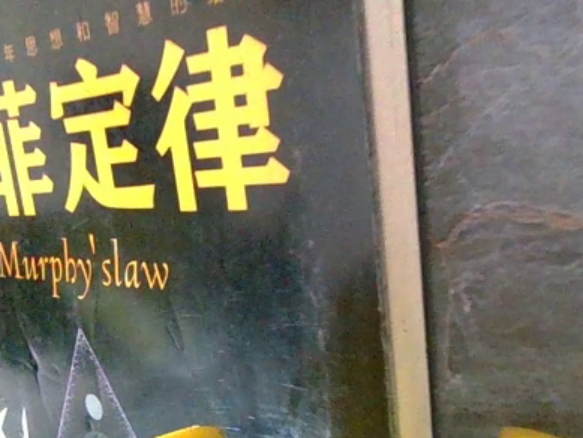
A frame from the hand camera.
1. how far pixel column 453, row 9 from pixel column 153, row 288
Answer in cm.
7.1 centimeters
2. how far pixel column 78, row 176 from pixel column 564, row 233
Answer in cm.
8.9 centimeters
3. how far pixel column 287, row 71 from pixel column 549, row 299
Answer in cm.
5.2 centimeters
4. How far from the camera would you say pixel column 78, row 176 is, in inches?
4.7 inches
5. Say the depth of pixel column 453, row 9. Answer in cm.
8.7 centimeters
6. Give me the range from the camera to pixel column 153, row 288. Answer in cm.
11.1 centimeters
